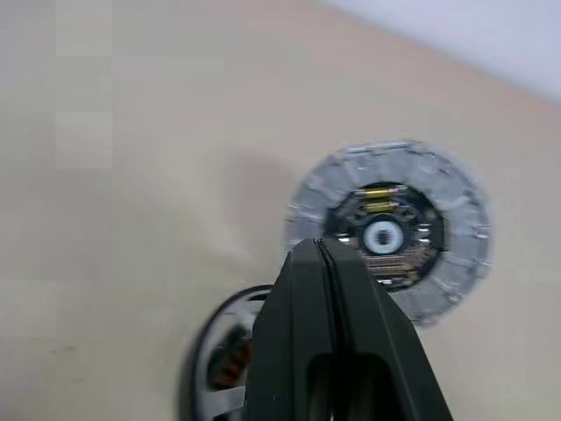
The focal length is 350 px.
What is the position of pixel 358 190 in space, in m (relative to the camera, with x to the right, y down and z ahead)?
(0.038, -0.009, 0.159)

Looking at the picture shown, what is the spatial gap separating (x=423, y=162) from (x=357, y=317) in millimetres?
107

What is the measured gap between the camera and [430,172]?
0.150m

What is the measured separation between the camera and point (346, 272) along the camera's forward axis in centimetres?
7.3

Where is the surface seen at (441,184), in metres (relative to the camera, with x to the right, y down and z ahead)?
(0.072, -0.012, 0.150)

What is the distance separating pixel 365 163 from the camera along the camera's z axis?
15.5 centimetres

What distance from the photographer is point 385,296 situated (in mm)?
72

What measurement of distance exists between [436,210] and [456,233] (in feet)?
0.046

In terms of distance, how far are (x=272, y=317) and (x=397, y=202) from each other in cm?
11.0

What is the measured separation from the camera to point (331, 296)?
7.0cm

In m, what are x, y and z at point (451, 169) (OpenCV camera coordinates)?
(0.076, -0.018, 0.148)

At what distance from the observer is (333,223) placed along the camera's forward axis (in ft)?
0.539

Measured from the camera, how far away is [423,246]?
16.3cm

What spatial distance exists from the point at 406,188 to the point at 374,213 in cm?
1.8

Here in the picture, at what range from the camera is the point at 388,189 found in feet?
0.518

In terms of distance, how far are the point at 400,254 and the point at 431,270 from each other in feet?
0.054

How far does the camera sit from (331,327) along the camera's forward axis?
2.52 inches
